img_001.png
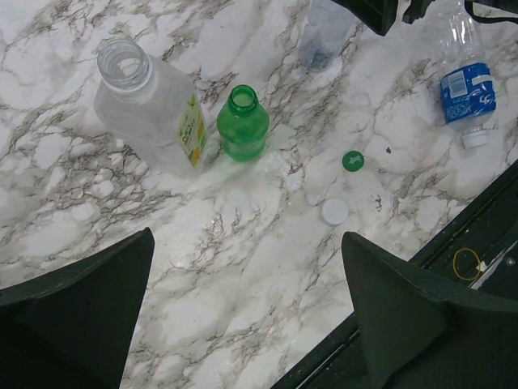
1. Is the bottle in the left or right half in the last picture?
left
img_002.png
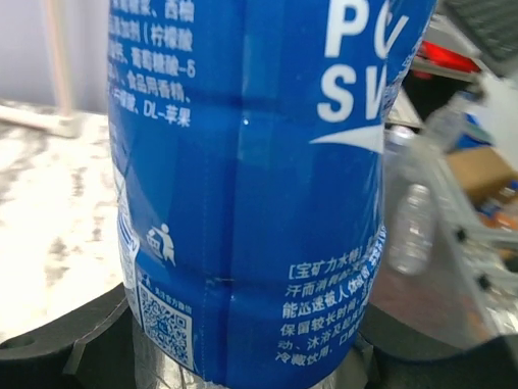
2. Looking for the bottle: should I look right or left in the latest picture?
right
